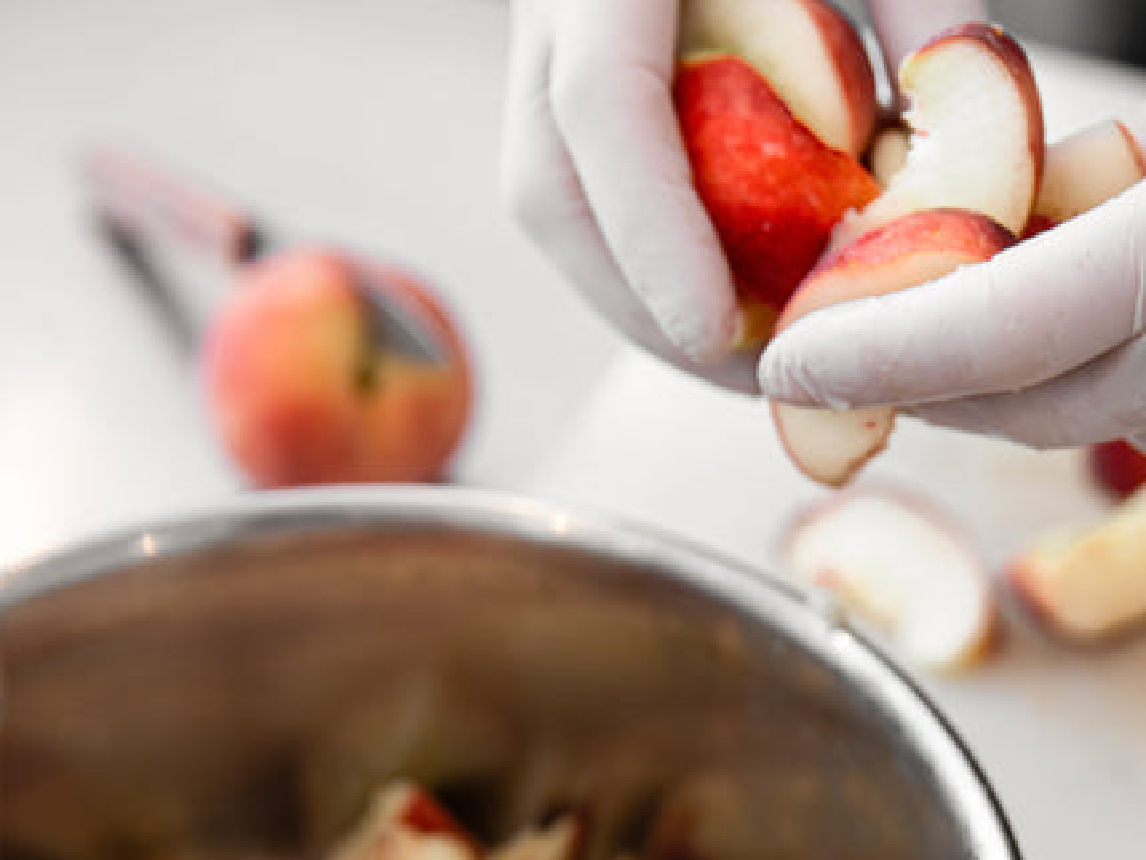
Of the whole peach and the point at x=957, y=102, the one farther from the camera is the whole peach.
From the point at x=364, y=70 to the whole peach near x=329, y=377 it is 0.227 meters.
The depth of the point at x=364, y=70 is 0.899 meters.
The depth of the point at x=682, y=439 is 0.729 meters.
